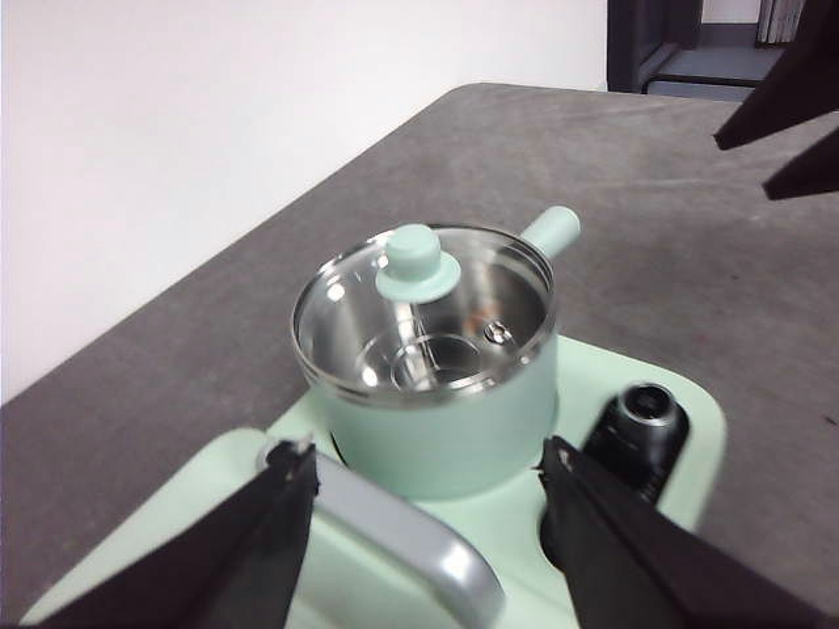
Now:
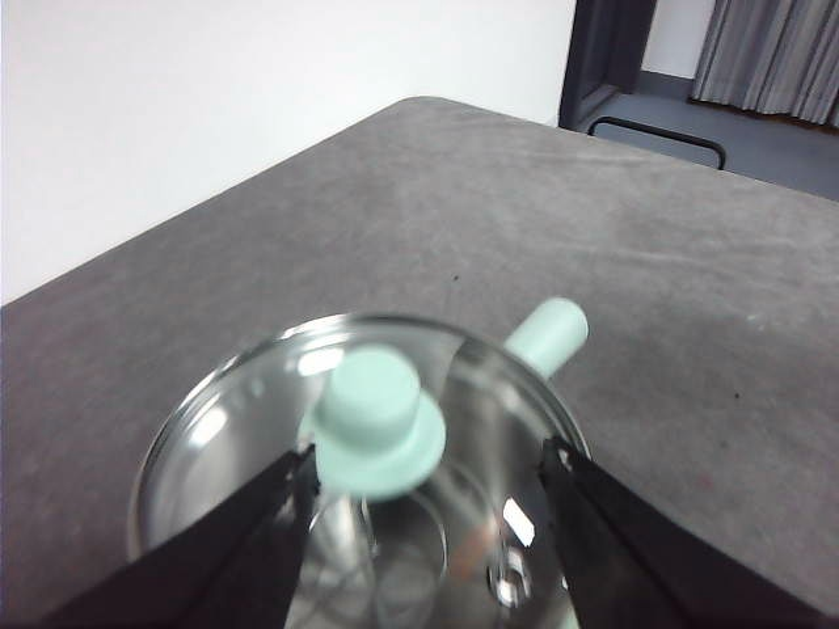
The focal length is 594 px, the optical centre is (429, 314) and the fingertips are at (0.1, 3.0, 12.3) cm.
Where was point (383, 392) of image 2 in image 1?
[417, 243]
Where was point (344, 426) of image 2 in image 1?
[398, 265]
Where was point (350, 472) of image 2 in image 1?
[405, 291]
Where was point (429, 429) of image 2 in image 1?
[449, 267]
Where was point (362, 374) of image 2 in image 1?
[405, 237]
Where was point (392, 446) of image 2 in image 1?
[427, 276]
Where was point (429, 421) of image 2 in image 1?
[449, 264]
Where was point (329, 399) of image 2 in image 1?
[389, 252]
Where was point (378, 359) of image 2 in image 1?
[414, 228]
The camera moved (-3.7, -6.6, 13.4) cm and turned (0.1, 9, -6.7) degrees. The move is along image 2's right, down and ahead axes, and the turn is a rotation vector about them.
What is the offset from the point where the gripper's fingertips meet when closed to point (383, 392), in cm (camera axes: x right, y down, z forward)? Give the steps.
Same point in image 1: (417, 243)
Lens distortion: small
Corrected for the turn = (417, 243) rotated by (-0.1, -9, 6.7) degrees = (331, 237)
Disparity in y = 237 - 392 = -155 px
Pixels from centre = 237 - 314 = -77 px
Depth = (focal length * move down - pixels from centre * move ahead) / disparity = (594 * (-6.6) - (-77) * 13.4) / (-155) = (-3920.4 - (-1031.8)) / (-155) = -2888.6 / (-155) = 18.6 cm
Right of the camera = (x - centre x) * depth / focal length = (383 - 429) * 18.6 / 594 = -1.4 cm
Down from the camera = (y - centre y) * depth / focal length = (392 - 314) * 18.6 / 594 = 2.4 cm
Offset = (right, down, depth) - fingertips = (-1.4, 2.4, 18.6) - (0.1, 3.0, 12.3) = (-1.5, -0.6, 6.3) cm
Is that point where the fingertips would close? no
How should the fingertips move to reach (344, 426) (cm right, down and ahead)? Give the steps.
Same point in image 1: (398, 265)
Lens distortion: small
Corrected for the turn = (398, 265) rotated by (-0.1, -9, 6.7) degrees = (309, 256)
Disparity in y = 256 - 426 = -170 px
Pixels from centre = 256 - 314 = -58 px
Depth = (focal length * move down - pixels from centre * move ahead) / disparity = (594 * (-6.6) - (-58) * 13.4) / (-170) = (-3920.4 - (-777.2)) / (-170) = -3143.2 / (-170) = 18.5 cm
Right of the camera = (x - centre x) * depth / focal length = (344 - 429) * 18.5 / 594 = -2.6 cm
Down from the camera = (y - centre y) * depth / focal length = (426 - 314) * 18.5 / 594 = 3.5 cm
Offset = (right, down, depth) - fingertips = (-2.6, 3.5, 18.5) - (0.1, 3.0, 12.3) = (-2.7, 0.5, 6.2) cm
Is that point where the fingertips would close? no
